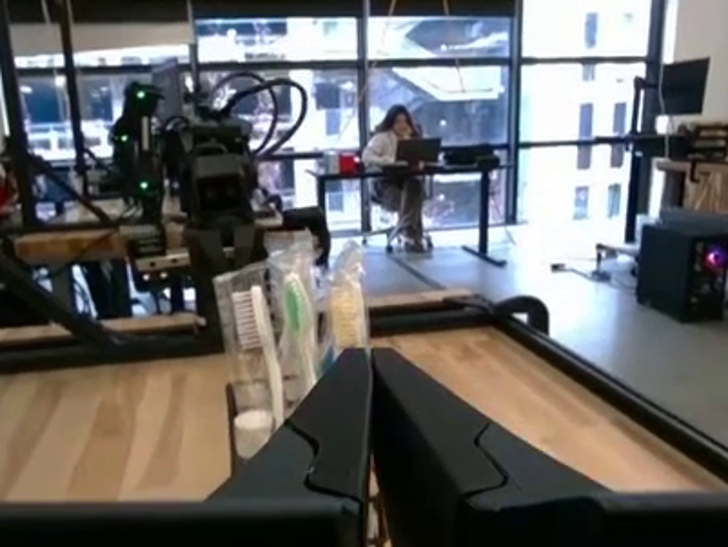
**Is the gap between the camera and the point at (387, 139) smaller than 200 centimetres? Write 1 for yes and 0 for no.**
0

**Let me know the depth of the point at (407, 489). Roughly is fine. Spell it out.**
eight centimetres

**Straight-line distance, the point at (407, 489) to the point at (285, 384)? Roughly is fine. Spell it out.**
twenty-two centimetres

